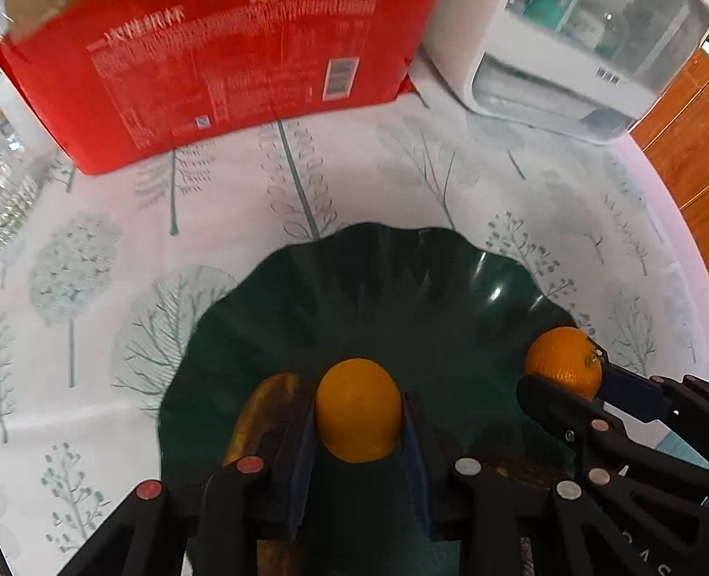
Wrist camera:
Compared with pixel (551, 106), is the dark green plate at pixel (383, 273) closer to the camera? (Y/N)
Y
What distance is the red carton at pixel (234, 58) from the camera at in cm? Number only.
16.1
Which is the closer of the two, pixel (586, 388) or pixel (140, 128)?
pixel (586, 388)
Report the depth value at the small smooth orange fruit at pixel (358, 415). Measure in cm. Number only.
10.4
